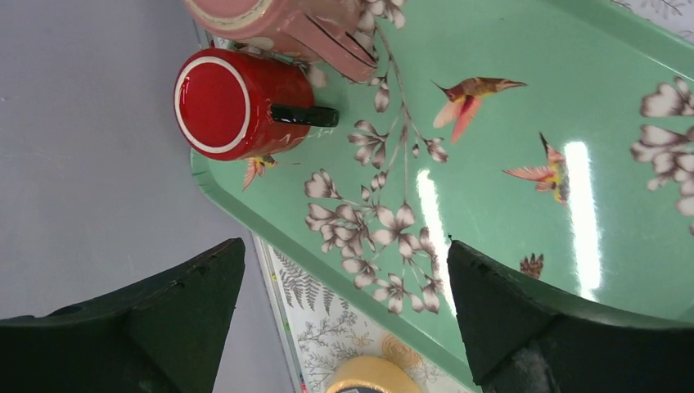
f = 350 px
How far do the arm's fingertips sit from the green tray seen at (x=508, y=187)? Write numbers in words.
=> Eight inches.
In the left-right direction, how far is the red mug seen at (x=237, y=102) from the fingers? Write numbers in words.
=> Left three inches.
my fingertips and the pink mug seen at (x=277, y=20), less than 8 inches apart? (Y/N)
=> Y.
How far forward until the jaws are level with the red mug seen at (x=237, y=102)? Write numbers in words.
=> Five inches.
